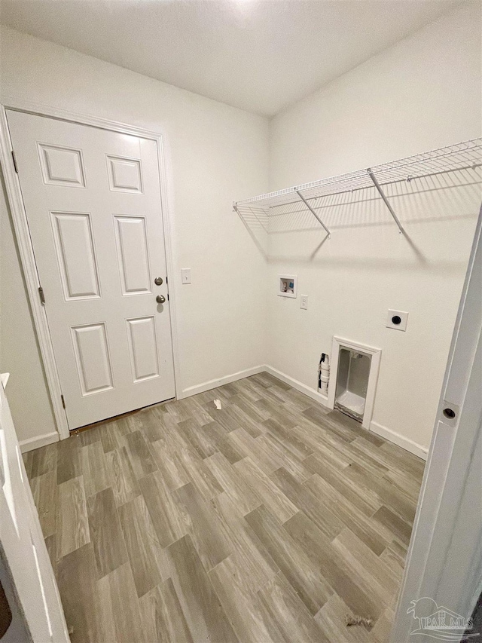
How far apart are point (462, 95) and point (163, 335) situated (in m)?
2.29

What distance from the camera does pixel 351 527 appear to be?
1250 mm

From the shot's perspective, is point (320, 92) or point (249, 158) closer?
point (320, 92)

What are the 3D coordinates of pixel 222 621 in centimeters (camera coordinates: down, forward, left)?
(109, 94, 7)

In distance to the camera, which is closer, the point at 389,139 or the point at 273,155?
the point at 389,139

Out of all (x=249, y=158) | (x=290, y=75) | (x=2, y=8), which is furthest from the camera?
(x=249, y=158)

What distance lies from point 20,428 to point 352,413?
7.72ft

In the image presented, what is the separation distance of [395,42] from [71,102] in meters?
1.89

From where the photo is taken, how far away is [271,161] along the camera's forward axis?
7.82ft

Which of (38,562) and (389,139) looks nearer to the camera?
(38,562)

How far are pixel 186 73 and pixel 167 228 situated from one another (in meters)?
0.99

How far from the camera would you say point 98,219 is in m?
1.74

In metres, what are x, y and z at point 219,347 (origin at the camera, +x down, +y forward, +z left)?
(0.25, 2.49, 0.21)

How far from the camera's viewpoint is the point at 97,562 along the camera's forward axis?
43.9 inches

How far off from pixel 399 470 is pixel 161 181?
2500mm

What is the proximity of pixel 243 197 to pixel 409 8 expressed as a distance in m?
1.40

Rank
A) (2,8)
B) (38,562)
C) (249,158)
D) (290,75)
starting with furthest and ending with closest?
(249,158) → (290,75) → (2,8) → (38,562)

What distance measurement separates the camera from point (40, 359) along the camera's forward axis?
1694mm

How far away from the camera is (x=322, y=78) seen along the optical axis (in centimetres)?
175

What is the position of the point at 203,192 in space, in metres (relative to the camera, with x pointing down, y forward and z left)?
(-1.05, 2.12, 0.31)

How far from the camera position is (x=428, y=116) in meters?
1.38

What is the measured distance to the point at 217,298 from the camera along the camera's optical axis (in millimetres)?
2371

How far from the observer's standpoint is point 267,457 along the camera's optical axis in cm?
167
